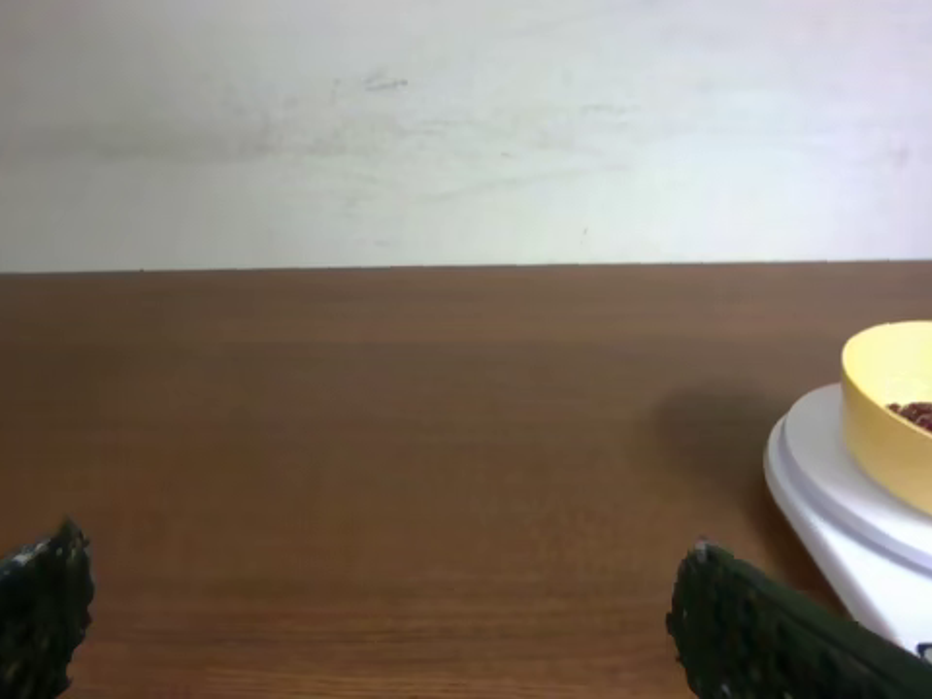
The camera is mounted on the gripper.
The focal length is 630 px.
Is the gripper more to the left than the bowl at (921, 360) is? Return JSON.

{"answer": true}

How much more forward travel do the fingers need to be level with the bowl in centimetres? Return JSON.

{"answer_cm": 21.7}

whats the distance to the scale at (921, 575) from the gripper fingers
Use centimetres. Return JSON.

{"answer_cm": 28.4}

